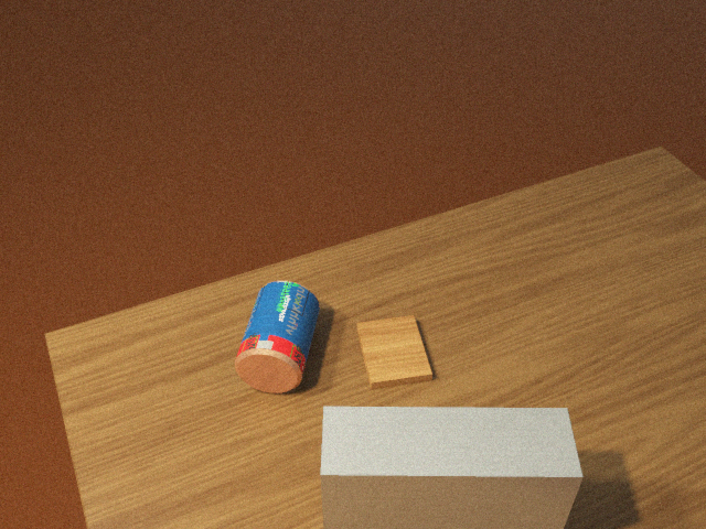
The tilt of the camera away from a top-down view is 46 deg.
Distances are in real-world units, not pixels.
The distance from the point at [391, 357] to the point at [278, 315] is 138 millimetres.
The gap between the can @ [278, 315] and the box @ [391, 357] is 47 millimetres.
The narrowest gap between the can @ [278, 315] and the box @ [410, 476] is 109 millimetres.
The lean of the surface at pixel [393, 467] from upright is 90 deg.
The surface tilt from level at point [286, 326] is 22 deg.
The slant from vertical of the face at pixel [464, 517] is 0 deg.
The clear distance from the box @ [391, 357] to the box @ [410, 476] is 116 millimetres.
